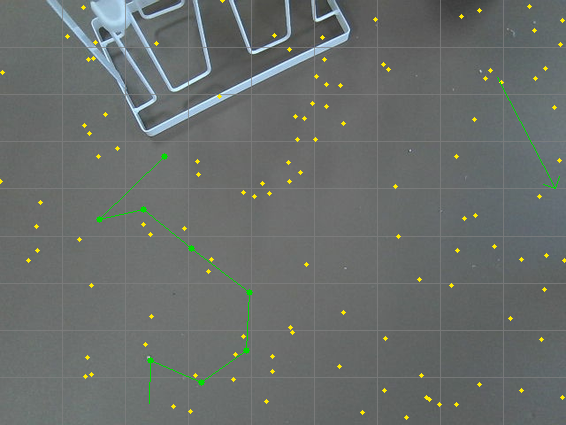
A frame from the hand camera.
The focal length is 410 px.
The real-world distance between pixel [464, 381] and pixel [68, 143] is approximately 44.6 cm.
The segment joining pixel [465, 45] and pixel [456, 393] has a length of 34.1 cm.
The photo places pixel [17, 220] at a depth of 40.3 cm.
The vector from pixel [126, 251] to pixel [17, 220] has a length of 11.3 cm.
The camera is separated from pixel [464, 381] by 38.3 cm.
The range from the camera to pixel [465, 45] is 41.9 cm.
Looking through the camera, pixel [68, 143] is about 41.1 cm away.
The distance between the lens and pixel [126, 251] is 39.9 cm.
